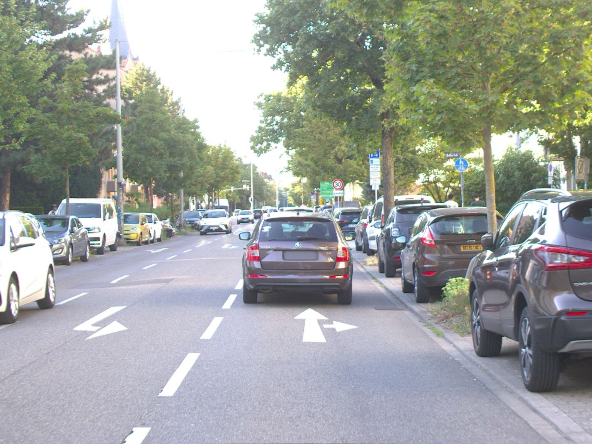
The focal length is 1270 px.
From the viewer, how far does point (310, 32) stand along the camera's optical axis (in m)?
32.3

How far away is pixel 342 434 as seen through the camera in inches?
332

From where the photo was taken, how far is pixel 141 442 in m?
8.14

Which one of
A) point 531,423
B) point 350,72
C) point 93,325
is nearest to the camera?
point 531,423

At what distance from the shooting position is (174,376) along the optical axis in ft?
37.1

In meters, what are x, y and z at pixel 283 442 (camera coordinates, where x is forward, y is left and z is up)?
(8.10, 0.08, -1.40)

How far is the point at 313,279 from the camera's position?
1876 cm

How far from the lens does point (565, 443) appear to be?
26.6 feet

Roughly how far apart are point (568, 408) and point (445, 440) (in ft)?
5.36

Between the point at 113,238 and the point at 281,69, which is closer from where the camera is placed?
the point at 281,69

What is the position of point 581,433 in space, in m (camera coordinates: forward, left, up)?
(8.44, -1.90, -1.40)

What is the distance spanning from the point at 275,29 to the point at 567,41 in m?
17.7

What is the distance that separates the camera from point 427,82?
55.5ft

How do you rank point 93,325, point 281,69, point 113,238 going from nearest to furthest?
point 93,325 < point 281,69 < point 113,238

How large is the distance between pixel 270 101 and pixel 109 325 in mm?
63257

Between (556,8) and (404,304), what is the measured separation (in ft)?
19.3

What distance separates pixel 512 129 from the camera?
1662 centimetres

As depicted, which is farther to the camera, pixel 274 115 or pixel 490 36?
pixel 274 115

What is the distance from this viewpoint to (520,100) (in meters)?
17.0

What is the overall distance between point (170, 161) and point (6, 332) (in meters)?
62.0

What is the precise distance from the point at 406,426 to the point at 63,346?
19.7 feet

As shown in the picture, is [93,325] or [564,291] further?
[93,325]

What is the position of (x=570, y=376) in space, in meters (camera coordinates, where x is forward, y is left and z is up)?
(9.90, -2.14, -1.20)
